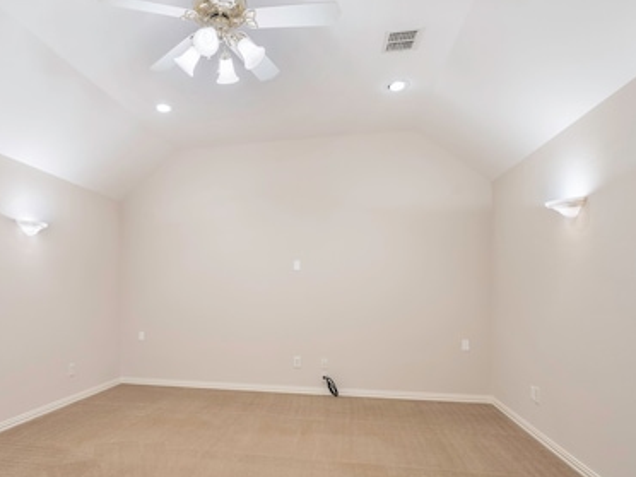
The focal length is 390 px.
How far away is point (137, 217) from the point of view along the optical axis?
5.20 m

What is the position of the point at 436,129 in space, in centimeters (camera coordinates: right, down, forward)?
(120, -116, 492)

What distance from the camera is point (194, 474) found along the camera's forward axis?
2.50 metres

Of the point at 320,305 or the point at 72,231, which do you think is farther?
the point at 320,305

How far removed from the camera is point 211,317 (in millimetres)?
5028

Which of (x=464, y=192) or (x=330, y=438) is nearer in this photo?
(x=330, y=438)

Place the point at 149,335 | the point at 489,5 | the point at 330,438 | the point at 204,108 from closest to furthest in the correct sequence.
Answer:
the point at 489,5, the point at 330,438, the point at 204,108, the point at 149,335

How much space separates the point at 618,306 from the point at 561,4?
5.93ft

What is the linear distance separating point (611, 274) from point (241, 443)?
2906mm

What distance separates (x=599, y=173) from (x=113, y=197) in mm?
5002

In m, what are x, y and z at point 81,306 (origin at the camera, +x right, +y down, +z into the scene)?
(-2.89, 0.82, 4.20)

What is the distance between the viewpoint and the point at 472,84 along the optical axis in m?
3.76

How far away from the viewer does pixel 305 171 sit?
5271 millimetres

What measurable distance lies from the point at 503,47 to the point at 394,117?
1.69m

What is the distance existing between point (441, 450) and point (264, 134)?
3.82 m

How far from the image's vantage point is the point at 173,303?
5057 mm

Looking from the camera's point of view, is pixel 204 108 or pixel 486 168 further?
pixel 486 168

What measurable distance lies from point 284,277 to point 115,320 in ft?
7.99

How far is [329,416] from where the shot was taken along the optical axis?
405 cm

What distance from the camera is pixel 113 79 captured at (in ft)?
10.8

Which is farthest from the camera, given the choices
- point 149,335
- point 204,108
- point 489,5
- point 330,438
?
point 149,335

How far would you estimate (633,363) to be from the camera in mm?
2718

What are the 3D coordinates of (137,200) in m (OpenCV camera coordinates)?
(-2.58, -0.53, 5.22)
